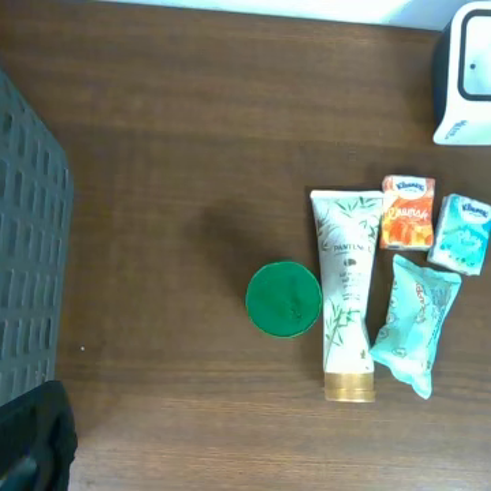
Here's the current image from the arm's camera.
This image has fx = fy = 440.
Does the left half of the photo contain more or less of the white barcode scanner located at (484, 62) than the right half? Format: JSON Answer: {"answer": "less"}
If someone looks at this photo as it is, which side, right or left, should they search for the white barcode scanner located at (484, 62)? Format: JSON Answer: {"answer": "right"}
